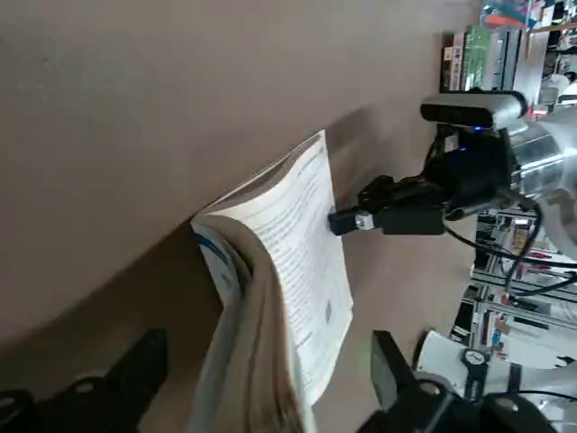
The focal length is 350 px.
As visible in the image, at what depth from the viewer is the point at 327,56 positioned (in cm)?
33.3

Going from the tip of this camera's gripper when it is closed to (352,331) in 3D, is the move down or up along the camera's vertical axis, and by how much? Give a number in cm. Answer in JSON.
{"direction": "down", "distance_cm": 10.2}

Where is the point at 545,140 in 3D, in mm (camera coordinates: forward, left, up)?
(342, -252, 80)

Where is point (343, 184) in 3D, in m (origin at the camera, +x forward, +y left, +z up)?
(0.398, -0.061, 0.042)

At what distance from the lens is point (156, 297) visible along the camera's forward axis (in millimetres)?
216

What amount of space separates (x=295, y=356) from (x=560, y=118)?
37.8 centimetres

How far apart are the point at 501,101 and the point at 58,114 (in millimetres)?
328

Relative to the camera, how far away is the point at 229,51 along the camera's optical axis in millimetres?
235

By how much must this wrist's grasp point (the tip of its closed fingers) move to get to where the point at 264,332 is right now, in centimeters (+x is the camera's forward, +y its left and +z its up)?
(1.1, 0.4, -0.2)

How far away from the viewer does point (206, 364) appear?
0.545 feet

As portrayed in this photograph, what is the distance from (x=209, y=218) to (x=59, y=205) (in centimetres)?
7.9

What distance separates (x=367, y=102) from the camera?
416 mm

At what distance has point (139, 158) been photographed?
7.64 inches

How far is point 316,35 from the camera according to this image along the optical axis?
1.025ft

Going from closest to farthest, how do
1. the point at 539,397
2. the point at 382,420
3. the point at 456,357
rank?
the point at 382,420 → the point at 539,397 → the point at 456,357

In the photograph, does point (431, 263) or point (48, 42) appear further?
point (431, 263)

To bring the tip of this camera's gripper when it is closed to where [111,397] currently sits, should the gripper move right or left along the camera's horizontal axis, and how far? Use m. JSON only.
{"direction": "left", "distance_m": 0.039}

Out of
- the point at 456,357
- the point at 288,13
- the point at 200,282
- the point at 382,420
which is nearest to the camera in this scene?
the point at 382,420

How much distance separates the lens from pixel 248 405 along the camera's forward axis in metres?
0.15

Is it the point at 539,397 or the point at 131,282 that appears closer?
the point at 131,282

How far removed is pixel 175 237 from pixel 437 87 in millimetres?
602

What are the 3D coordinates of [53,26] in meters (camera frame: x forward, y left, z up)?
(0.153, 0.104, 0.086)

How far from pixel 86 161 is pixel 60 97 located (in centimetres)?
3.0

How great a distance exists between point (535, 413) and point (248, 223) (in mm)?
185

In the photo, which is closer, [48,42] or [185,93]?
[48,42]

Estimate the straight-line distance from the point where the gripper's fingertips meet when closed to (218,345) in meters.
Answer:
0.03

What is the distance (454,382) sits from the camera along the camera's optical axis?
77.3cm
